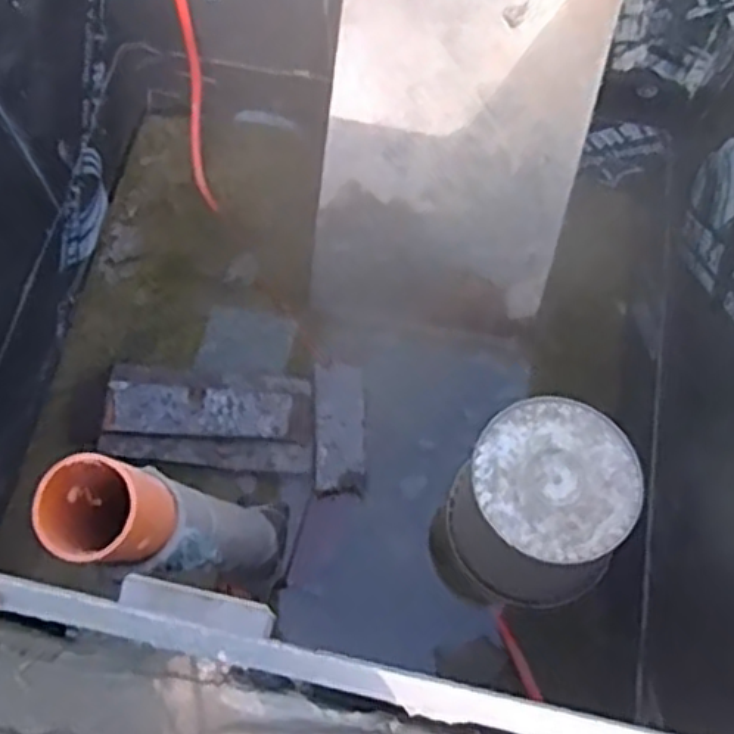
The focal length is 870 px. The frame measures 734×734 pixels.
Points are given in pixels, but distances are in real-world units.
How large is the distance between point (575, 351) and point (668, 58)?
0.574 metres

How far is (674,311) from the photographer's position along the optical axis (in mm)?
1543

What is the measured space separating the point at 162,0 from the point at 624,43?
881mm

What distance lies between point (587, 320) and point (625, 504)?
503mm

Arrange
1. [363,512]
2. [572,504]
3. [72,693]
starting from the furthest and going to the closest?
[363,512], [572,504], [72,693]

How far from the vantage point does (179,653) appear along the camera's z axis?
60.1 centimetres

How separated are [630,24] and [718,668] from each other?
1023 millimetres

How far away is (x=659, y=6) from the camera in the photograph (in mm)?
1449

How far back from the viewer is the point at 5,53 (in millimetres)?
1305

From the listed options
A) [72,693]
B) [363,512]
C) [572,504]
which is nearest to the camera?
[72,693]

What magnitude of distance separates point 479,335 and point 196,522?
0.945m

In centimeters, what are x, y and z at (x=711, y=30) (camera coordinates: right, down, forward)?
(59.5, -58.5, 148.5)

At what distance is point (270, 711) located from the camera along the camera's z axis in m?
0.608

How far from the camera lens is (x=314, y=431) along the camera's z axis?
169.9 centimetres

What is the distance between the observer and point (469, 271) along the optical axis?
65.90 inches

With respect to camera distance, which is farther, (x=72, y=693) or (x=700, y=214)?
(x=700, y=214)

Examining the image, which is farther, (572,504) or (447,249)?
(447,249)

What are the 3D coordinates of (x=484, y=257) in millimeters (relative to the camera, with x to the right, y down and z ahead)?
(223, -214, 1664)

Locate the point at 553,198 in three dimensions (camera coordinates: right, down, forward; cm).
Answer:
(34.6, -31.7, 161.2)

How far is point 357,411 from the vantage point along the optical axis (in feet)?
5.613

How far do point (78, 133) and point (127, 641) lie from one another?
1.273m

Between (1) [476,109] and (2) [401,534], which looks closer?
(1) [476,109]

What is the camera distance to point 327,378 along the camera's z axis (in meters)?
1.711
